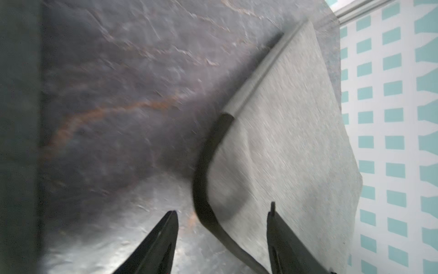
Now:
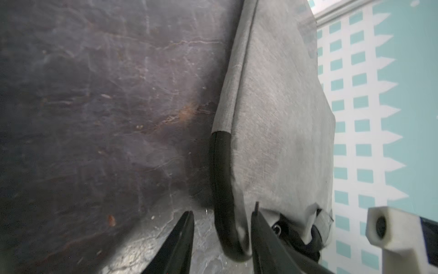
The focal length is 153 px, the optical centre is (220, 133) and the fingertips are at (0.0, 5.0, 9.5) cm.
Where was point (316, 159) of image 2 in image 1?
[333, 209]
